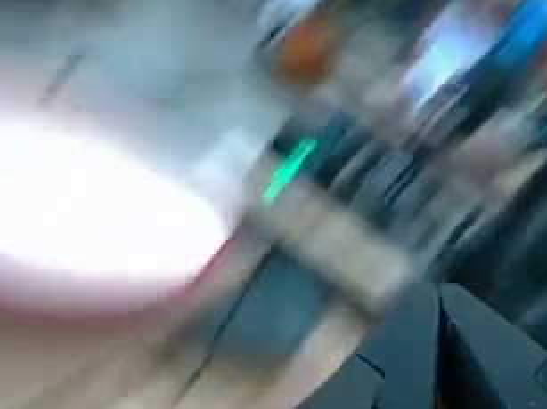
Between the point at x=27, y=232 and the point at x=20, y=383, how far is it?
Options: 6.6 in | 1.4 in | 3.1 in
3.1 in
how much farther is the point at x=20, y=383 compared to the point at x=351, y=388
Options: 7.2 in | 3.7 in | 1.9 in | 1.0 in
7.2 in
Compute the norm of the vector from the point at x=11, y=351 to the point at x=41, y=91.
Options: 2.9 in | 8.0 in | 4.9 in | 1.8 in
8.0 in
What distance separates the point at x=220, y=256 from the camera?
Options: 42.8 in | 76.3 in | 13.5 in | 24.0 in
13.5 in
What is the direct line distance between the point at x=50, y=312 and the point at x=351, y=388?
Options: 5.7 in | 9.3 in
9.3 in
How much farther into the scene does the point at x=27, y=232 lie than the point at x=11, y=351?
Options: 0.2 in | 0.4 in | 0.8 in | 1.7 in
1.7 in
